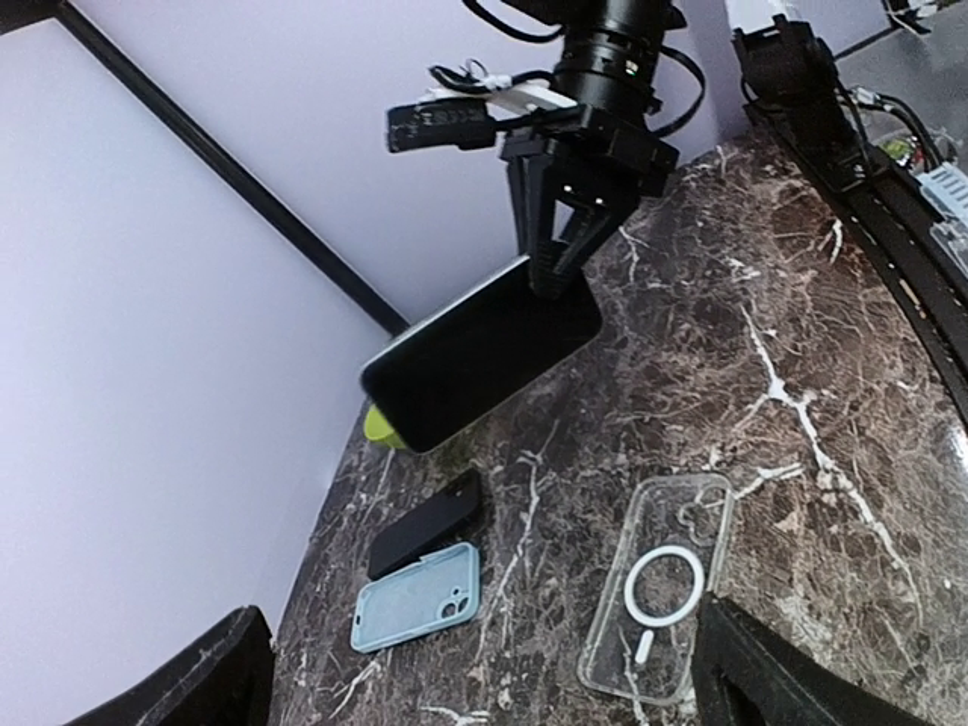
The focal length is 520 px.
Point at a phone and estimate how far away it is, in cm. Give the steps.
Pixel: (462, 362)
Edge pixels: (383, 415), (585, 280)
Size in the image = √((585 - 383)² + (415 - 280)²) = 243 px
Actual size ≈ 14.1 cm
Distance = focal length · actual size / size in the image = 520 · 14.1 / 243 = 30.2 cm
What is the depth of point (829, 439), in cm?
27.3
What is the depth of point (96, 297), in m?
0.570
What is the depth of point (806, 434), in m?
0.287
